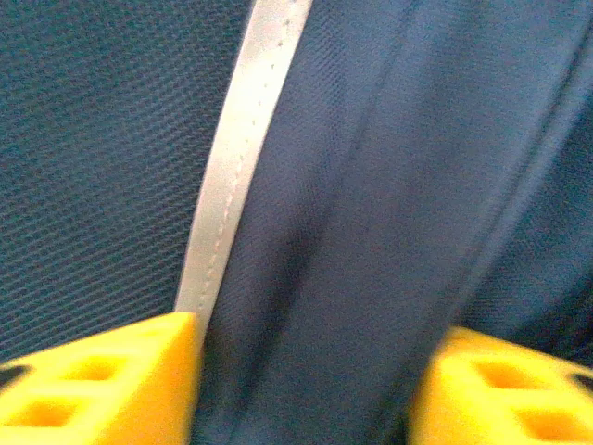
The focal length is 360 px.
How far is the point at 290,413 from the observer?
0.319 ft

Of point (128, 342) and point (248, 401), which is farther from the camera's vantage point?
point (248, 401)

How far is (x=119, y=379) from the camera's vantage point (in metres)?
0.061

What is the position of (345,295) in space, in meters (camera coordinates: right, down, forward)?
(0.012, 0.018, 0.086)

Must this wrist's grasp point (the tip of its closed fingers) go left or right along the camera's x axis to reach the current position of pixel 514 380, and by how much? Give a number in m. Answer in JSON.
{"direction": "right", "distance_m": 0.041}

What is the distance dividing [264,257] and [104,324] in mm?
48

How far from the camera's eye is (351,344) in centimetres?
8.3

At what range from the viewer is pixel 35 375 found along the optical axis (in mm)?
62

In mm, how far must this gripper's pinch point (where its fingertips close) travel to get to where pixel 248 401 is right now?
27

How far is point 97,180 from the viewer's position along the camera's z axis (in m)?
0.095

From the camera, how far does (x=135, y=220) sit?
101 millimetres

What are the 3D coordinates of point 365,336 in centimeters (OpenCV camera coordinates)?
(1.6, 2.7, 8.3)

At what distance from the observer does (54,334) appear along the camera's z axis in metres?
0.096

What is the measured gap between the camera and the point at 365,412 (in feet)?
0.283

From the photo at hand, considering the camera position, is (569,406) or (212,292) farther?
(212,292)

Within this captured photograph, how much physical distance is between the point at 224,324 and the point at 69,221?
0.163 ft

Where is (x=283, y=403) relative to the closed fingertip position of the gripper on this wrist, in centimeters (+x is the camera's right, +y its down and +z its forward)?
(-0.4, 2.0, 0.2)

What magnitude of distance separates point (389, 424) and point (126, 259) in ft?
0.267

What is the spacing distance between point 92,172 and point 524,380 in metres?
0.110

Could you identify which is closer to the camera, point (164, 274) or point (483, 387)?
point (483, 387)

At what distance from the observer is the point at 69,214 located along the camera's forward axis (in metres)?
0.095

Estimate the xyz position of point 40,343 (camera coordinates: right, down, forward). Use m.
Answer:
(-0.068, 0.032, 0.095)
